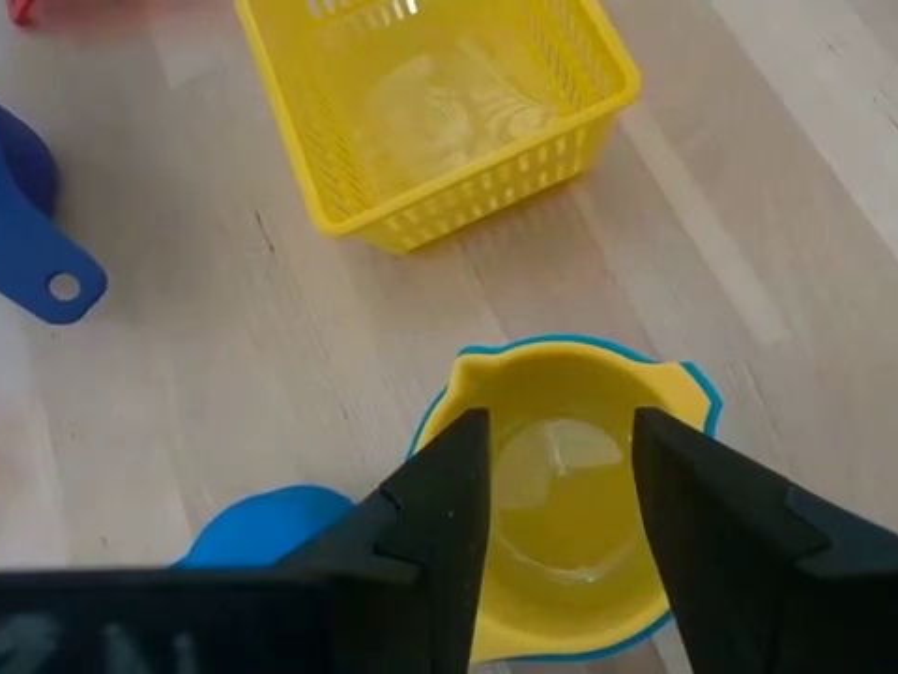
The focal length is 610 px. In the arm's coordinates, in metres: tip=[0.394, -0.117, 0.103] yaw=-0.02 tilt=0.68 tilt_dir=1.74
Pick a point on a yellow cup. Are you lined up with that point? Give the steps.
Yellow cup: pixel (552, 497)
Going straight down, the gripper lands at: (590, 483)
Error right in the image ≈ -0.013 m
Error up in the image ≈ -0.004 m
Image right, in the arm's axes = (cos(yaw), sin(yaw)) = (cos(-0.02), sin(-0.02)) = (1.000, -0.020)
Image up, in the arm's axes = (-sin(yaw), cos(yaw)) = (0.020, 1.000)
Move = error right × image right + error up × image up = -0.013 × (1.000, -0.020) + (-0.004) × (0.020, 1.000) = (-0.013, -0.004) m
New position = tip + move = (0.394, -0.117) + (-0.013, -0.004) = (0.381, -0.121) m
Length of the move = √((-0.013)² + (-0.004)²) = 0.014 m
Lined up (within 0.02 m)? 0.014 < 0.02, so yes
